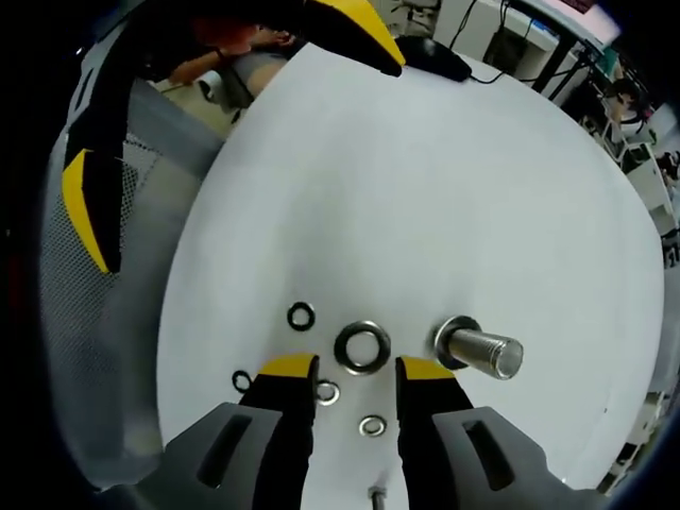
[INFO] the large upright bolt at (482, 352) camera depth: 8 centimeters
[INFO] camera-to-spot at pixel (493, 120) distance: 17 centimeters
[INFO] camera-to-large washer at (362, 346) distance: 14 centimeters
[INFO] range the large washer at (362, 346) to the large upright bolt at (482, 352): 7 centimeters
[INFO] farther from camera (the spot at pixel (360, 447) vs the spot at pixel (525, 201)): The spot at pixel (525, 201)
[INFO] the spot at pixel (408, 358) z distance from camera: 10 centimeters
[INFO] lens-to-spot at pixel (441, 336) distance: 12 centimeters
